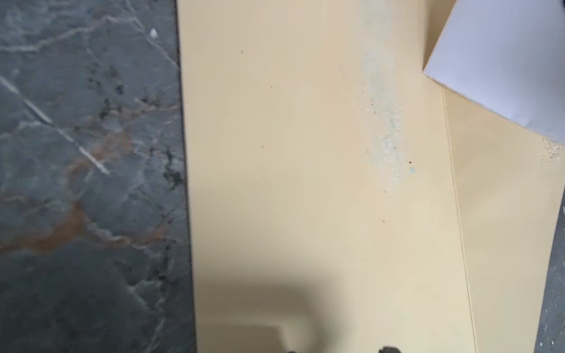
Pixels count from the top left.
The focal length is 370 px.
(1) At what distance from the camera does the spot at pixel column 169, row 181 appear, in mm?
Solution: 90 millimeters.
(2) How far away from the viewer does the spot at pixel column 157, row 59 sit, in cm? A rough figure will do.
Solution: 9 centimeters.
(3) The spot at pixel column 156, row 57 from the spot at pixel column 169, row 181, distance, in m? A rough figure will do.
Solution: 0.03 meters.
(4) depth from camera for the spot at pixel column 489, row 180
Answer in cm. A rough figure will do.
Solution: 16 centimeters.
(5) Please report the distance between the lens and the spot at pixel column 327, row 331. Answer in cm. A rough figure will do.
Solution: 11 centimeters.
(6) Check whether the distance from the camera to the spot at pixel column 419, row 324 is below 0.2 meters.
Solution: Yep.
